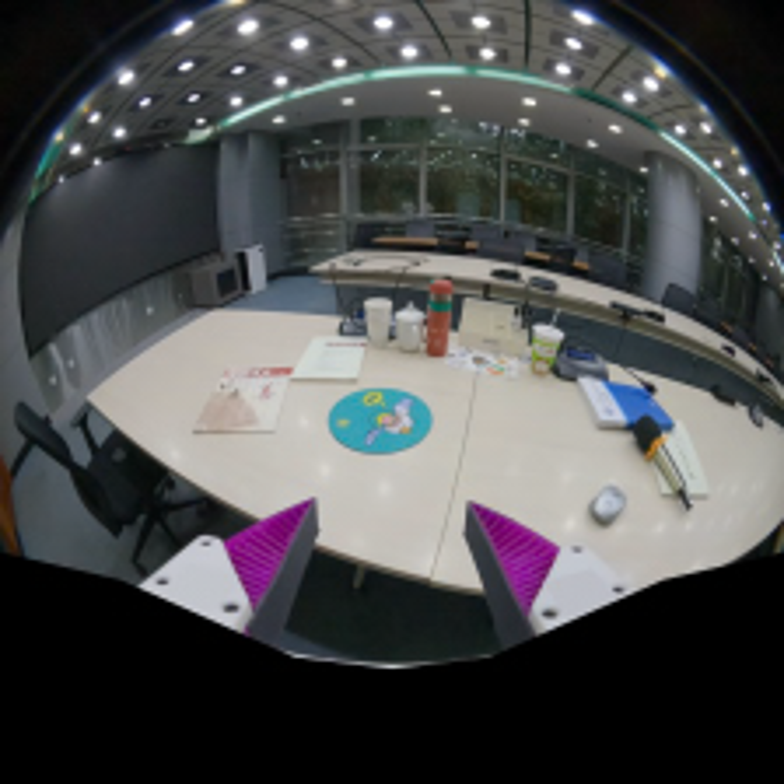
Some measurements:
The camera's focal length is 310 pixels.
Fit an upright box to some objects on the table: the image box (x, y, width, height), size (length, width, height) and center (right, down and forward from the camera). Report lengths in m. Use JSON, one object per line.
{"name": "computer mouse", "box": [592, 486, 34, 39], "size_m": [0.081, 0.062, 0.031], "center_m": [0.382, 0.204, 0.415]}

